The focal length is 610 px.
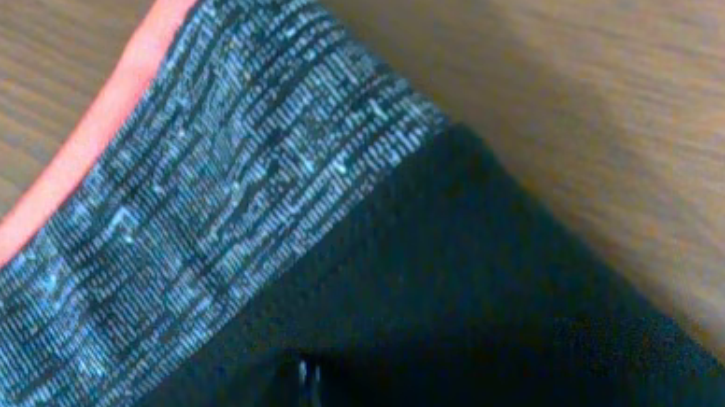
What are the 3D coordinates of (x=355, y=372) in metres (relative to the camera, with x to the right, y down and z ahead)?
(-0.001, 0.027, 0.098)

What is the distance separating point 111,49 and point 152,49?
1.7cm

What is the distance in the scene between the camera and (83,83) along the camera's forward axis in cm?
11.7

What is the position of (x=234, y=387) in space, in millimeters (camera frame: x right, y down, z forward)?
(-22, 31, 102)

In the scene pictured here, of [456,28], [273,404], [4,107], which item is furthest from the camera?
[4,107]

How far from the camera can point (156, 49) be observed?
0.341 feet

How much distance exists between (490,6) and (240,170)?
0.160 feet

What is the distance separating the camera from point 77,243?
0.354 ft

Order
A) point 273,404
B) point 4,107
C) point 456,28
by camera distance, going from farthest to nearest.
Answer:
point 4,107
point 456,28
point 273,404

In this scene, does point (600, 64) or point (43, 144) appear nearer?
point (600, 64)

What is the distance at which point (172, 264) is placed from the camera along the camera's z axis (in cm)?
10.3

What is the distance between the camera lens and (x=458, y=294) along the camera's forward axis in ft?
0.309

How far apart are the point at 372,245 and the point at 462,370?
2.3cm

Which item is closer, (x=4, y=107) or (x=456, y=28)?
(x=456, y=28)

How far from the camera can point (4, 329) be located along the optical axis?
0.363 feet

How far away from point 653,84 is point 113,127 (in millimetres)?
90

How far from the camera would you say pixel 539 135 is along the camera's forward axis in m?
0.097

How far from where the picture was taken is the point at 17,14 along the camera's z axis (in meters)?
0.121

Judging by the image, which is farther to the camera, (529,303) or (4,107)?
(4,107)

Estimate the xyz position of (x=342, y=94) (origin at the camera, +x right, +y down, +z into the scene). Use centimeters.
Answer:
(-0.3, -1.7, 9.3)

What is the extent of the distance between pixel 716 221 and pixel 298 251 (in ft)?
0.201

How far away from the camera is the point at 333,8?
0.344 ft

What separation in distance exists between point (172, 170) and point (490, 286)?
0.183 ft
